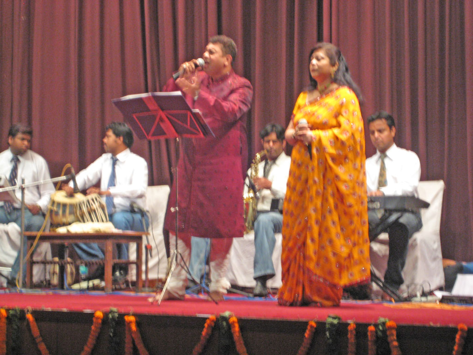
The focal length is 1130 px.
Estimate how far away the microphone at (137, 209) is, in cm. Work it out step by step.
Opposite edges: (130, 203), (145, 213)
Real size across the view ≈ 15.6 cm
Size in the image = √((145 − 130)² + (213 − 203)²) = 18 px
Distance from the camera = focal length × real size / size in the image = 1130 × 15.6 / 18 = 979.3 cm
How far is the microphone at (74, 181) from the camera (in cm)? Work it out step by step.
Opposite edges: (71, 166), (78, 192)
Real size across the view ≈ 20.8 cm
Size in the image = √((78 − 71)² + (192 − 166)²) = 27 px
Distance from the camera = focal length × real size / size in the image = 1130 × 20.8 / 27 = 870.5 cm
